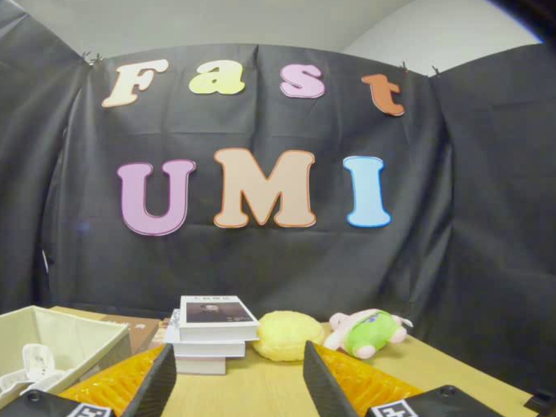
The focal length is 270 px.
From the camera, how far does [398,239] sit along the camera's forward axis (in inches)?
38.45

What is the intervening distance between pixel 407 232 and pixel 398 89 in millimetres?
825

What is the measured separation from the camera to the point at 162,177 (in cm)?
92.3

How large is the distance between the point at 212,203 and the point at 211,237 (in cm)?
13.8

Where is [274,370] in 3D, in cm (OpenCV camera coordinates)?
(0.4, 38.3, 46.2)

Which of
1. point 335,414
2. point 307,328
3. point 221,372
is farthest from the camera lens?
point 307,328

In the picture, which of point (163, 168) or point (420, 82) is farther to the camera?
point (420, 82)

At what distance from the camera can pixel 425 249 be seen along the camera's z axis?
1006mm

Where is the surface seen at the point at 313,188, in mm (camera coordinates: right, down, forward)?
(131, -86, 993)

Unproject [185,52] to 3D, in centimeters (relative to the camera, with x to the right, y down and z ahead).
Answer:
(-39.5, -88.4, 102.0)

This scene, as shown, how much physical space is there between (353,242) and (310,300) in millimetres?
296

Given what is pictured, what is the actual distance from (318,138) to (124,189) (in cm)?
77.8

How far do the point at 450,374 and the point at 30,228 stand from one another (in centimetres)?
143.6

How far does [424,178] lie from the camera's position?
1.026 metres

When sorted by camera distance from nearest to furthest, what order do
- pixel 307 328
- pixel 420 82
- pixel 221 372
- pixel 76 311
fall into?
1. pixel 221 372
2. pixel 307 328
3. pixel 76 311
4. pixel 420 82

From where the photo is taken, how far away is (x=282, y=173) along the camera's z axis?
982mm

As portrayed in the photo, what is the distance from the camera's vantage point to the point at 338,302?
91.7cm

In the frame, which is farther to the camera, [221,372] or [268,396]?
[221,372]

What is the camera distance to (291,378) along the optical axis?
1.402ft

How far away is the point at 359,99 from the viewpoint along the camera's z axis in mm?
1081

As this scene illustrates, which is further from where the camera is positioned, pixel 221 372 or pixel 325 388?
pixel 221 372

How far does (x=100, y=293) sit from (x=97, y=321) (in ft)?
2.393

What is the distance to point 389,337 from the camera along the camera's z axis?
1.653 feet
